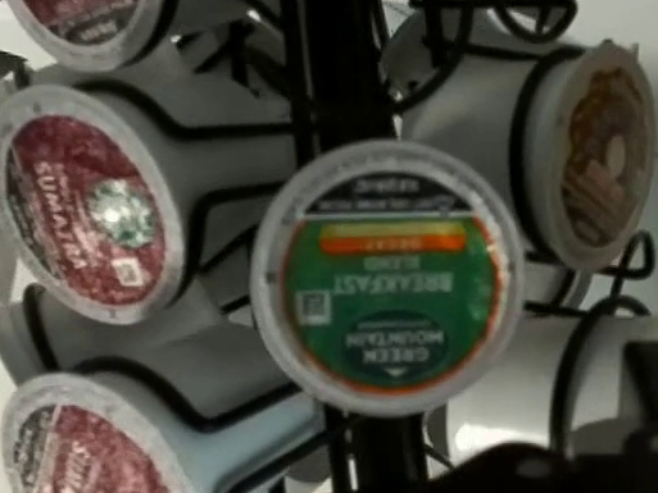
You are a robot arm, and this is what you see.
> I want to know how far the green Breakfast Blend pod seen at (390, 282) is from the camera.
0.188 metres
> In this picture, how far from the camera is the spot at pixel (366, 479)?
0.222 metres
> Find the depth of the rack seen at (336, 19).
0.233 metres
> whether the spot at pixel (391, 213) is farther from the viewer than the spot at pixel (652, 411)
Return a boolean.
true
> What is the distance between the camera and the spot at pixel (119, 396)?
0.200 metres
